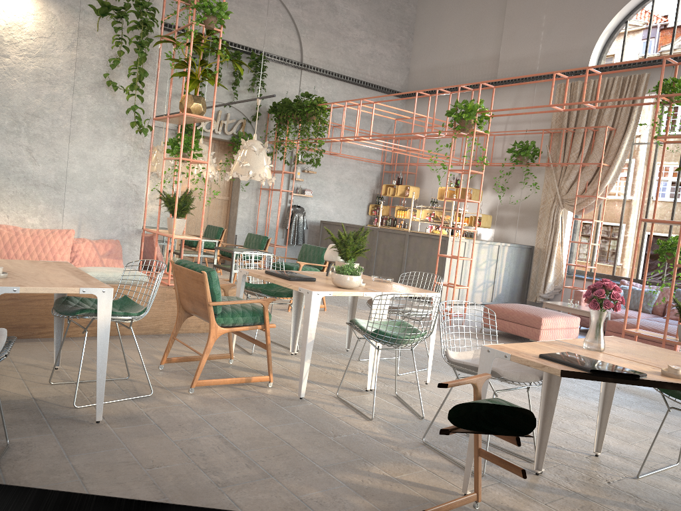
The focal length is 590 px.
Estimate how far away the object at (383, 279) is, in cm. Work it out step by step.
Edge pixels: (371, 278), (393, 281)
Physical size: about 21.1 cm
Apparent size = sqrt((393 - 371)^2 + (281 - 278)^2) = 22 px
Depth = focal length * physical size / apparent size = 590 * 21.1 / 22 = 565.9 cm
